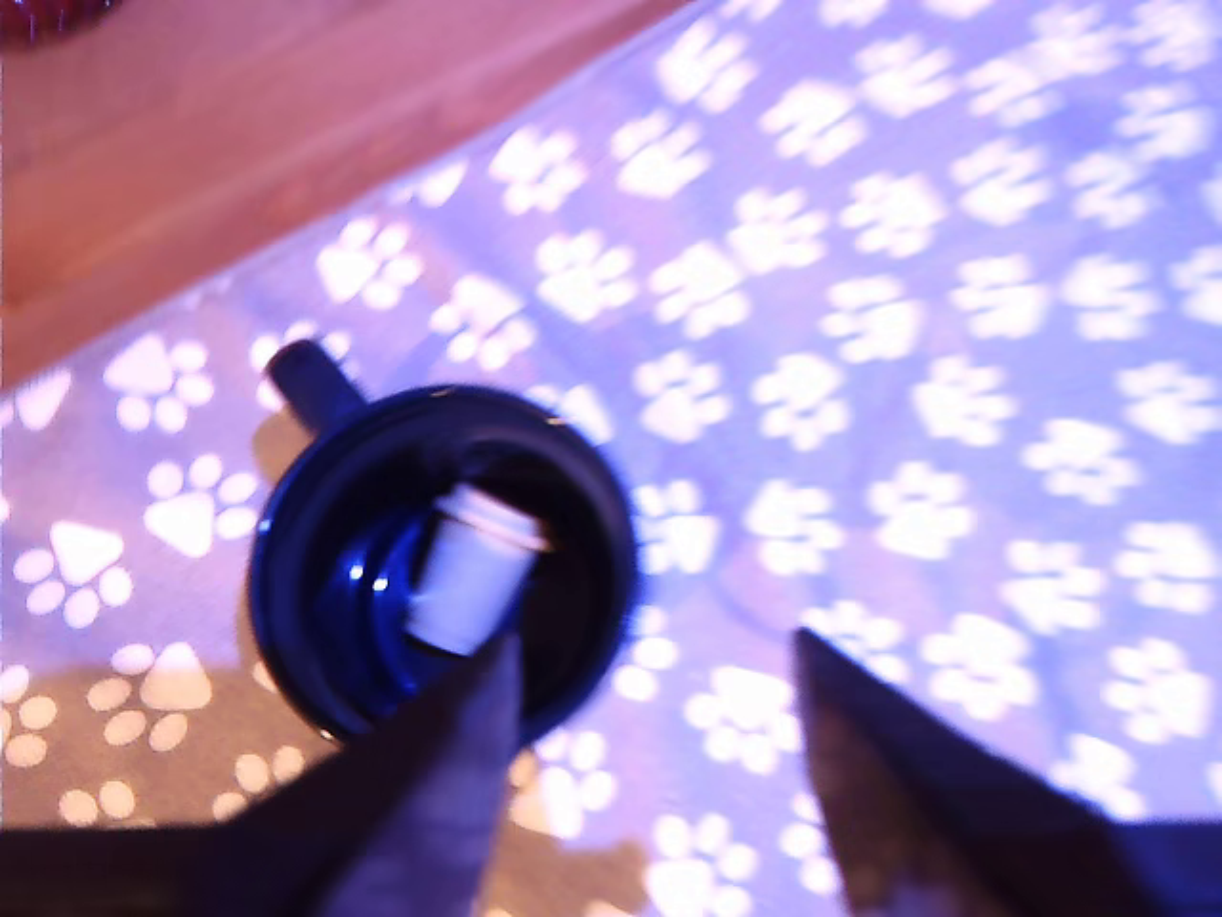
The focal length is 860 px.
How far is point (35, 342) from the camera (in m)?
0.283
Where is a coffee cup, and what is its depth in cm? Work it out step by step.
Pixel: (608, 543)
Edge pixels: (255, 535), (637, 571)
Size in the image = √((637 - 255)² + (571 - 535)²) = 384 px
True size ≈ 8.1 cm
Depth = focal length · true size / size in the image = 860 · 8.1 / 384 = 18.1 cm
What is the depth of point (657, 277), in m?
0.304
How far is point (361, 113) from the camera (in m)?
0.314
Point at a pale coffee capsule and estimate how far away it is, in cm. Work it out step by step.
Pixel: (466, 564)
Edge pixels: (428, 645), (502, 502)
Size in the image = √((502 - 428)² + (645 - 502)²) = 161 px
True size ≈ 3.9 cm
Depth = focal length · true size / size in the image = 860 · 3.9 / 161 = 20.8 cm
